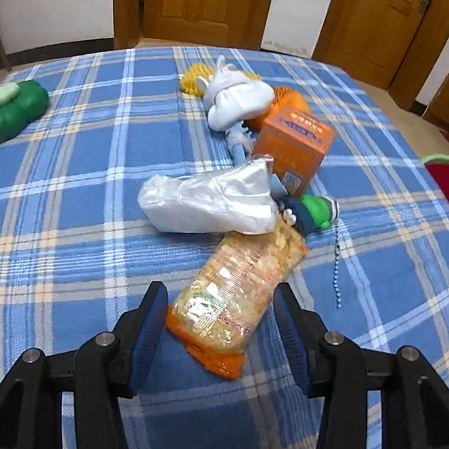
Estimate the orange box's real width, not how big it looks in the image. A rough figure will do.
4 cm
Estimate the real-world distance between the orange snack bag located at (216, 315) and the orange box located at (292, 136). A rough figure will do.
11 cm
